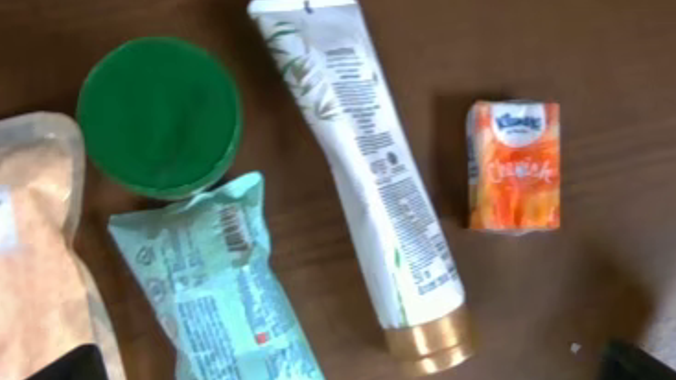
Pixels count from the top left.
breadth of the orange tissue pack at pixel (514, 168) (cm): 5.3
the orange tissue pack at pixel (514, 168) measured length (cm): 7.7
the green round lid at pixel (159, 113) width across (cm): 6.5
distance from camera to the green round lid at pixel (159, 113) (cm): 24.9
